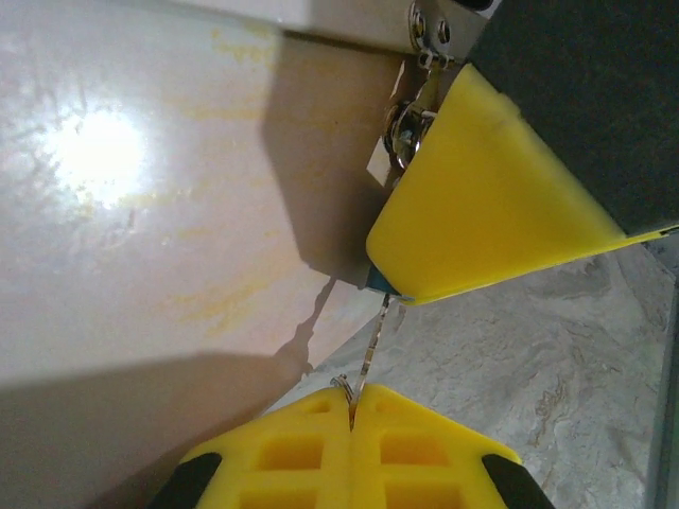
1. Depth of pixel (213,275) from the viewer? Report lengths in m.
It's about 0.061 m away.
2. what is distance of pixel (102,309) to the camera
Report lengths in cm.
4.7 cm.
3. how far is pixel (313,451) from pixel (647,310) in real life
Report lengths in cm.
51.6 cm or so.
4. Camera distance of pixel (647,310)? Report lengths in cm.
45.7 cm.
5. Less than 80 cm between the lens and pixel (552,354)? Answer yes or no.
Yes.
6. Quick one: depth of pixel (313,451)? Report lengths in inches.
That's 2.8 in.
